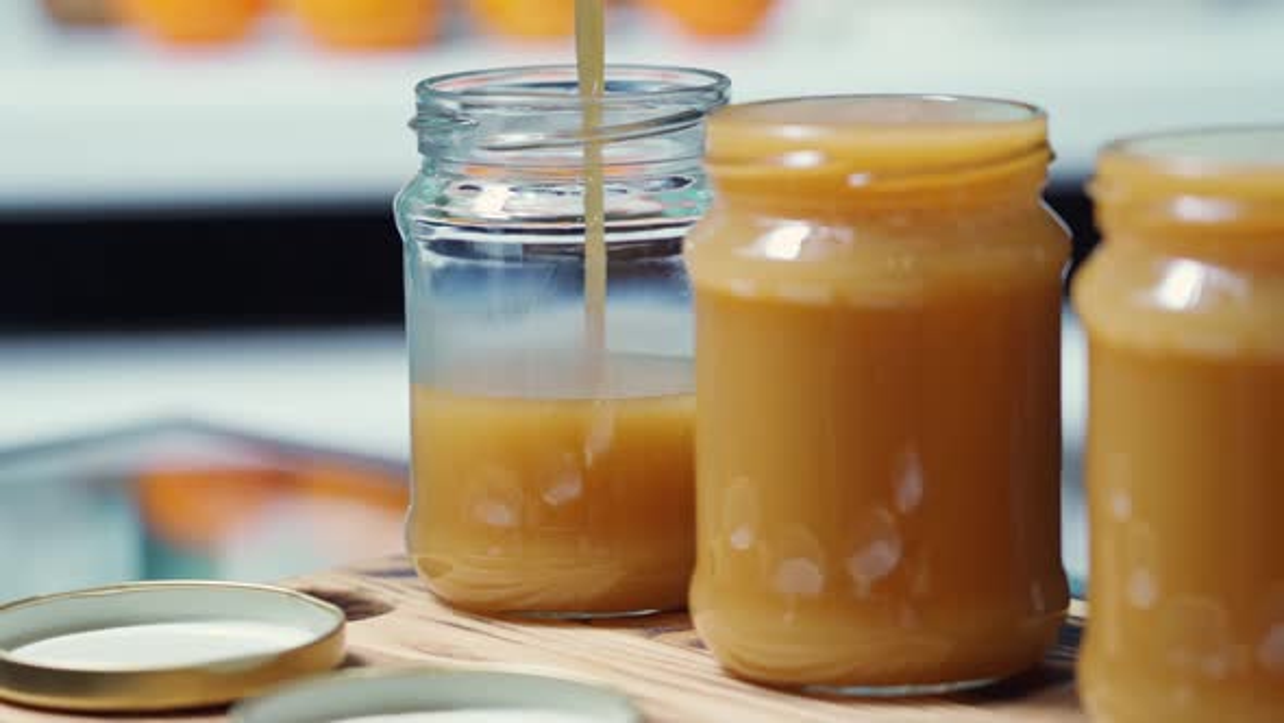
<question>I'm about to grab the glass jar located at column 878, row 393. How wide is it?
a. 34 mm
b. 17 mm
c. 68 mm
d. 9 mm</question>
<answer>c.</answer>
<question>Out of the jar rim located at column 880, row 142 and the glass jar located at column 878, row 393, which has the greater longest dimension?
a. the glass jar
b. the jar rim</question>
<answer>a.</answer>
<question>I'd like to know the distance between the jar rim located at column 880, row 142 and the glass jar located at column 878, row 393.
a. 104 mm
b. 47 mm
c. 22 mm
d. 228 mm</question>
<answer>b.</answer>
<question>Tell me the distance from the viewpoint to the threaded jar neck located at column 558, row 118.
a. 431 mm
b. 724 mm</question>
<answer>b.</answer>
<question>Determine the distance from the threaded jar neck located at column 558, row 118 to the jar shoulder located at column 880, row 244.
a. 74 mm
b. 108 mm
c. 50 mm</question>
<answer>b.</answer>
